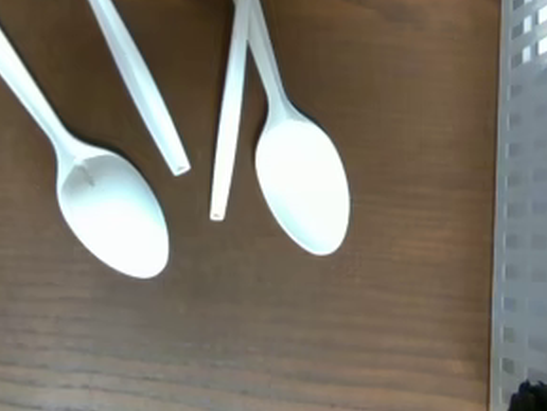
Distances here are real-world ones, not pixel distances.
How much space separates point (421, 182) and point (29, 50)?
184 millimetres

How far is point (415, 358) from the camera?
285mm

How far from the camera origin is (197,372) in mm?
264

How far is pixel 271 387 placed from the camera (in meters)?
0.271

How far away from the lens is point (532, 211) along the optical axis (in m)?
0.267

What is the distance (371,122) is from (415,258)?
0.065 m

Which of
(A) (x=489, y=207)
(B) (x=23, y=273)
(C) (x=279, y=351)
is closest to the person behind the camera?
(B) (x=23, y=273)

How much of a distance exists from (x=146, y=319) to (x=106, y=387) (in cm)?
3.3

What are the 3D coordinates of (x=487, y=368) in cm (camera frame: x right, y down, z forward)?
(9.7, 7.5, 29.2)

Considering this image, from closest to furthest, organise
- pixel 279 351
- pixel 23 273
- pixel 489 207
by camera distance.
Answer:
pixel 23 273 → pixel 279 351 → pixel 489 207

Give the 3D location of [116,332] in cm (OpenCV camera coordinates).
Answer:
(-6.7, 5.4, 25.8)

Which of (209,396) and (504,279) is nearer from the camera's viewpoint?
(209,396)

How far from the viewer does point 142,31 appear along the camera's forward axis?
0.266 meters

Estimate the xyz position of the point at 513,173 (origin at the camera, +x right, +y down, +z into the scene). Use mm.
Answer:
(106, -14, 283)

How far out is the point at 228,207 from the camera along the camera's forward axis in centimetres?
27.0

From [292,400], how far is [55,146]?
0.150 m

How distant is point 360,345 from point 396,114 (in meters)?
0.106

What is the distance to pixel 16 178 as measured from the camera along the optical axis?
0.825 ft

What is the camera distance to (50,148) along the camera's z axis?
25.5 centimetres

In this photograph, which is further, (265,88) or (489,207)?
(489,207)

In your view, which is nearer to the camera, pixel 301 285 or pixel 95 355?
pixel 95 355

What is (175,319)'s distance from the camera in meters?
0.263

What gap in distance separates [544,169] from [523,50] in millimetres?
59
